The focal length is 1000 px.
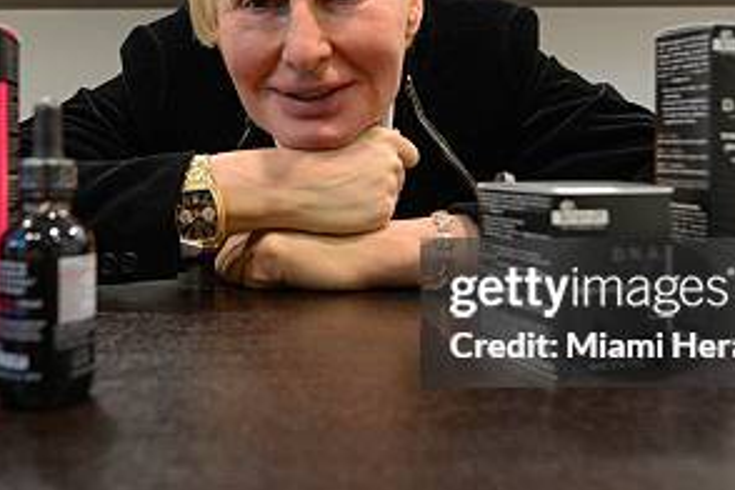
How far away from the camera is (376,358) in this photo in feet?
2.48

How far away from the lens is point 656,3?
109 inches

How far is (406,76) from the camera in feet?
5.76

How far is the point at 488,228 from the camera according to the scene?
81cm

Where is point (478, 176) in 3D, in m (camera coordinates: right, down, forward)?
(0.20, -0.13, 1.81)

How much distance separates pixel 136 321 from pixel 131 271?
0.81 ft

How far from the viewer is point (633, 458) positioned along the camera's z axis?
53 centimetres

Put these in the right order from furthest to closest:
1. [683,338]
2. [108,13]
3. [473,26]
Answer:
[108,13], [473,26], [683,338]

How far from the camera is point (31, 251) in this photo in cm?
60

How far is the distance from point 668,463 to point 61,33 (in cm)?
248

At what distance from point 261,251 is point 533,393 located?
57 cm

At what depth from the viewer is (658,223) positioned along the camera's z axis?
700 millimetres

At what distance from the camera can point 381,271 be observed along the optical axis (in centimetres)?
115

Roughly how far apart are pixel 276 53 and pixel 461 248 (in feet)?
1.84

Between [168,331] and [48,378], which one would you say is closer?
[48,378]

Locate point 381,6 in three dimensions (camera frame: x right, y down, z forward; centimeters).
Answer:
(2, -32, 130)

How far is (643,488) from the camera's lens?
48cm

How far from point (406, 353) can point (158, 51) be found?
3.79ft

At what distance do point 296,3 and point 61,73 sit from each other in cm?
165

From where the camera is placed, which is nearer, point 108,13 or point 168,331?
point 168,331

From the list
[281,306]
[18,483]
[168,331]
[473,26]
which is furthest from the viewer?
[473,26]

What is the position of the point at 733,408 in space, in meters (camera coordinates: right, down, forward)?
(0.22, 0.10, 0.63)

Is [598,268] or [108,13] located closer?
[598,268]
